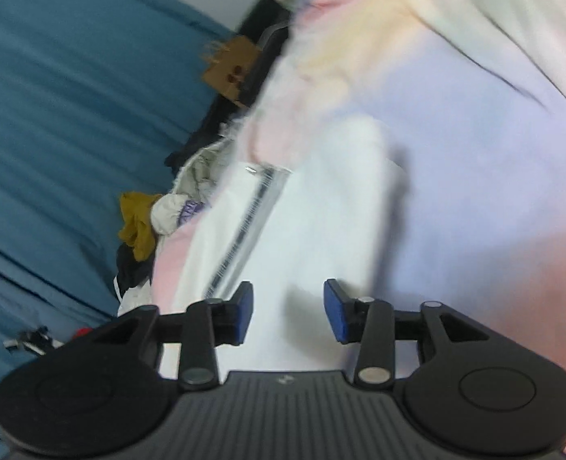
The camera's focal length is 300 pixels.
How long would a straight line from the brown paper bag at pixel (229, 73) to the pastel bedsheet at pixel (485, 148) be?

1.49 meters

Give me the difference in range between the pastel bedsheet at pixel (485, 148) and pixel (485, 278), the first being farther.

0.03 meters

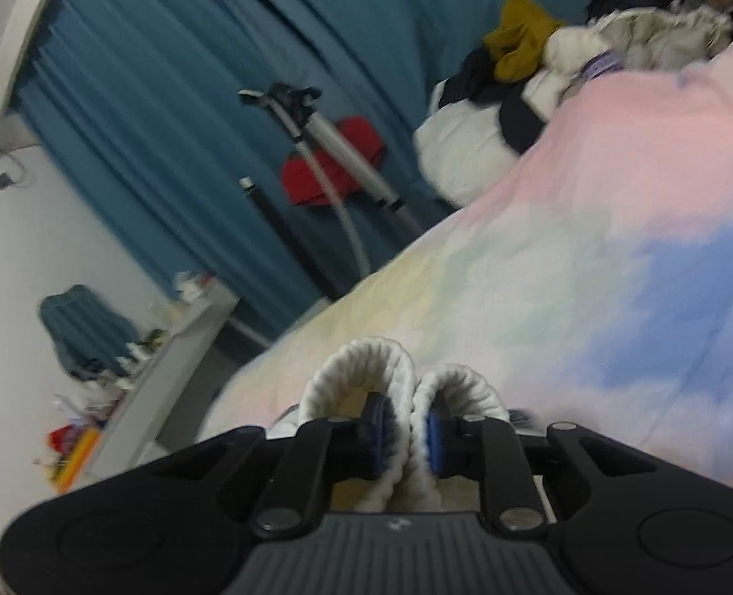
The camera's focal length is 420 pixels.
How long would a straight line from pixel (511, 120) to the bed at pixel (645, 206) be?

0.76 meters

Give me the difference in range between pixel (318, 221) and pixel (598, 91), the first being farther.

1.34 meters

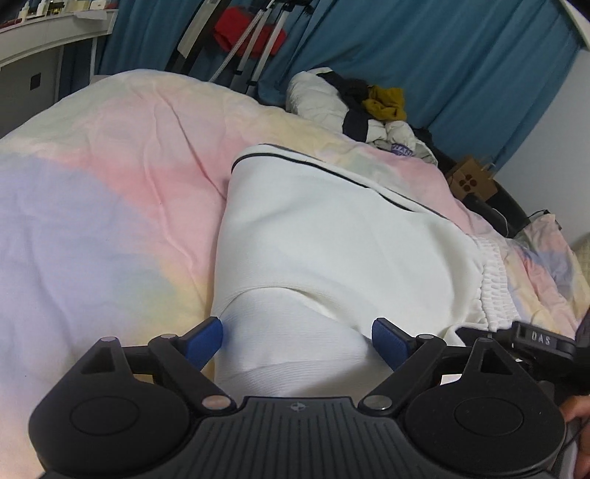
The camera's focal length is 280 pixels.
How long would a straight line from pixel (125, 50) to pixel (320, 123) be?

1.36 meters

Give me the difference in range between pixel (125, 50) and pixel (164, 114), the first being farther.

0.74 meters

